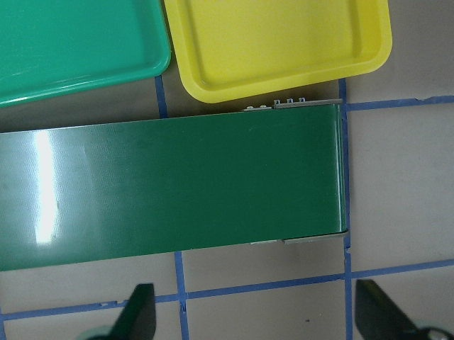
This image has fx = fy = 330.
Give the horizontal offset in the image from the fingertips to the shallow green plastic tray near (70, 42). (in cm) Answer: Maybe 20.3 centimetres to the left.
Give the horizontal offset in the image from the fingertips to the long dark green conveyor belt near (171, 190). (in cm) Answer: Maybe 7.6 centimetres to the left.
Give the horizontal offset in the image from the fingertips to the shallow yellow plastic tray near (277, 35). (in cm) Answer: Maybe 4.9 centimetres to the right.
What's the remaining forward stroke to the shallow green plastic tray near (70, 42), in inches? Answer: Still 10.1 inches.
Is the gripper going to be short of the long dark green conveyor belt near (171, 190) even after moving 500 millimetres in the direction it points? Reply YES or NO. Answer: NO.
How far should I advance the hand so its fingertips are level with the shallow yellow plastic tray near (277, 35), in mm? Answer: 280 millimetres along the approach axis.
